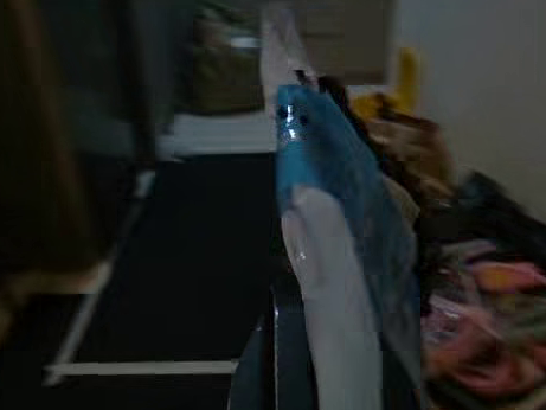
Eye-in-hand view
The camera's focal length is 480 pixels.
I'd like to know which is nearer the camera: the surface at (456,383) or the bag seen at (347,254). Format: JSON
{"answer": "bag seen at (347,254)"}

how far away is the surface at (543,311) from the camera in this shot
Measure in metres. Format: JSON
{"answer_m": 0.768}

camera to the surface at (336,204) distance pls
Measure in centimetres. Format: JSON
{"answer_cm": 7.6}

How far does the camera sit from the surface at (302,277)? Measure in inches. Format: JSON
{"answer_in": 2.9}

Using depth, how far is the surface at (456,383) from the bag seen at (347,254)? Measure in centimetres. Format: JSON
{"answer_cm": 75.0}

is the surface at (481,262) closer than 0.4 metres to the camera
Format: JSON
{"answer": false}

